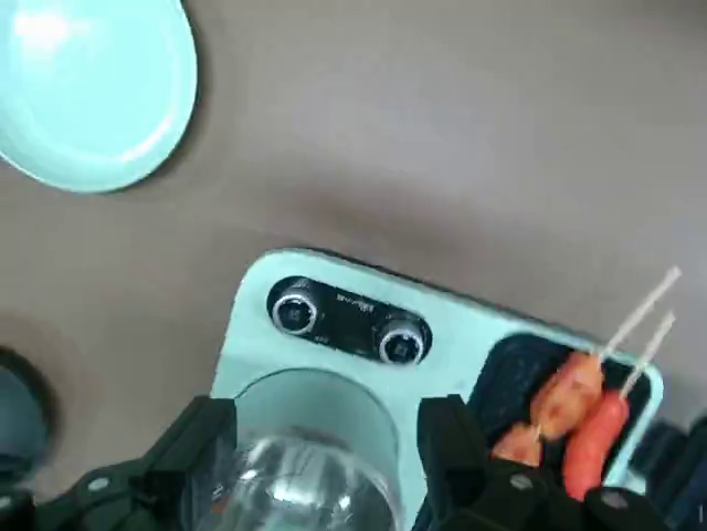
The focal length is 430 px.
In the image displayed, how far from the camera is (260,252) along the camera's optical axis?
385 mm

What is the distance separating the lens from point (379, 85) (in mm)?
347

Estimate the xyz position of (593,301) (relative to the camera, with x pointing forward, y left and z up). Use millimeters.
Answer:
(381, -213, -28)

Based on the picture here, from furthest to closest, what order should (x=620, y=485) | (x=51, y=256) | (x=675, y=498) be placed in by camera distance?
(x=51, y=256)
(x=620, y=485)
(x=675, y=498)

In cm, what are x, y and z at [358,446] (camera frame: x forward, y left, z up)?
(27.7, -0.1, -11.5)

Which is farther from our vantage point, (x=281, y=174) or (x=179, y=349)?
(x=179, y=349)

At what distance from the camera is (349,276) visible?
33.0 cm

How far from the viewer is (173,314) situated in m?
0.40

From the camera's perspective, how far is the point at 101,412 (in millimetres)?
433

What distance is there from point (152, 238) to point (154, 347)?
108mm

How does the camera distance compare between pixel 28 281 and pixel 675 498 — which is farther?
pixel 28 281

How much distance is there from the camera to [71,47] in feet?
1.13

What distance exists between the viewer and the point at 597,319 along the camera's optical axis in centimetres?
38.5

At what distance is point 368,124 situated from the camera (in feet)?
1.16

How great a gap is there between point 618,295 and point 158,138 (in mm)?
420

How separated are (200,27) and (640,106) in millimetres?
360

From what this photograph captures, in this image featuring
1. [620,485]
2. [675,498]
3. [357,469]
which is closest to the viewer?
[357,469]

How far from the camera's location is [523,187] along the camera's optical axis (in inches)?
14.21

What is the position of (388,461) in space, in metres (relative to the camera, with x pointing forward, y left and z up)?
(0.295, -0.022, -0.133)

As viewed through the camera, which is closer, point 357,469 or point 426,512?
point 357,469

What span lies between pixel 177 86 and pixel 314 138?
0.12 meters

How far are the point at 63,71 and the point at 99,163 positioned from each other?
0.250ft

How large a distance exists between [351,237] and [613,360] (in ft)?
0.77
